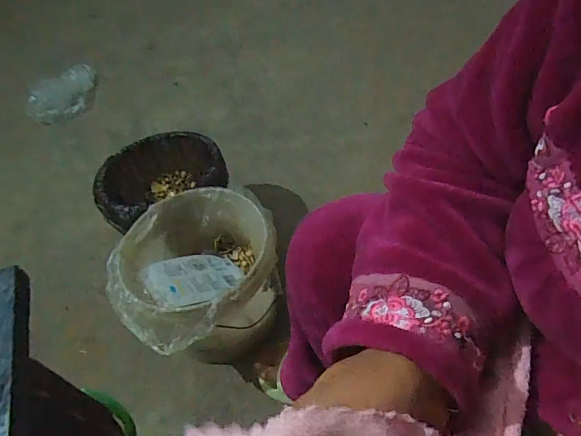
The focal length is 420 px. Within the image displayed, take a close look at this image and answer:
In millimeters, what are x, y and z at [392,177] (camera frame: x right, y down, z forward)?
(83, -33, 336)

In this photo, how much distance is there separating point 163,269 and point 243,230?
0.170m

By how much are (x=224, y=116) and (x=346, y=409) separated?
1.218 m

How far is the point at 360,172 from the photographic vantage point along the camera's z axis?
120.3 centimetres

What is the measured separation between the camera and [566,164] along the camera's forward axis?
0.693ft

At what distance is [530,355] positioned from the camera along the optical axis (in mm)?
275

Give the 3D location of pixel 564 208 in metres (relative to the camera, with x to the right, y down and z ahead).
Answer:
(0.143, -0.005, 0.215)

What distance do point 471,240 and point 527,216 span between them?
4.0cm

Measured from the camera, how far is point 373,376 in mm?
220

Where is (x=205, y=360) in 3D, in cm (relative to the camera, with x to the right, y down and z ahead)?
(-16.6, 28.1, 82.6)

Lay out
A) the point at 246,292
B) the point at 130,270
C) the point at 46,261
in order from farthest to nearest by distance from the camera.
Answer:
the point at 46,261
the point at 130,270
the point at 246,292

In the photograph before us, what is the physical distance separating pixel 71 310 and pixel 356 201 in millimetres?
764

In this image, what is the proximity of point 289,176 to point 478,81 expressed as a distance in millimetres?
913

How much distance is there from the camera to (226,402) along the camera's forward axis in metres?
0.769

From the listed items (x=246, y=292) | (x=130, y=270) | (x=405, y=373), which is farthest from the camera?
(x=130, y=270)

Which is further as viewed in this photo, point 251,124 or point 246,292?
point 251,124

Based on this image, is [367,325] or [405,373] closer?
[405,373]

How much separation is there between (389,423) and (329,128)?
3.923 ft

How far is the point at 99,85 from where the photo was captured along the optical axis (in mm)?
1462

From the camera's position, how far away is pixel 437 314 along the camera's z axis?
0.809ft

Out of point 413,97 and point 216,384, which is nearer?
point 216,384

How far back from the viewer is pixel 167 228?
811mm

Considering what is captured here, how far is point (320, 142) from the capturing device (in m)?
1.235
